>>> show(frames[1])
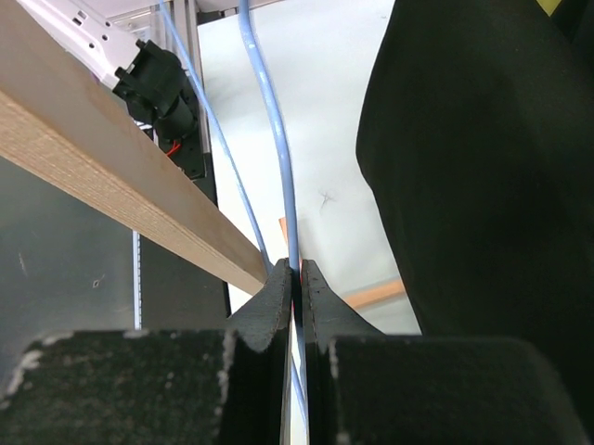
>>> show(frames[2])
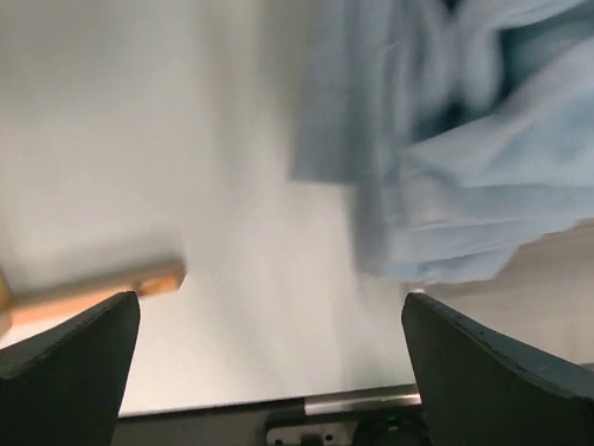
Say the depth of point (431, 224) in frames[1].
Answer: Estimated at 9.9 in.
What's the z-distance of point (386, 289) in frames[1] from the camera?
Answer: It's roughly 15.9 in from the lens.
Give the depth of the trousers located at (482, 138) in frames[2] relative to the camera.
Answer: Approximately 6.4 in.
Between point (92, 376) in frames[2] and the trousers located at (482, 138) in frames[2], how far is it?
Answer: Roughly 5.6 in in a straight line.
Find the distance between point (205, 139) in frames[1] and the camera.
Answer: 22.6 in from the camera.
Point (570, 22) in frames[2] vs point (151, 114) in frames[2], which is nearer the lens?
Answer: It looks like point (570, 22) in frames[2] is nearer.
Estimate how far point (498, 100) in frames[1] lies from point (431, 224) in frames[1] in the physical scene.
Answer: About 4.0 in apart.
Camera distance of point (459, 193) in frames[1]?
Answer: The depth is 8.1 in.
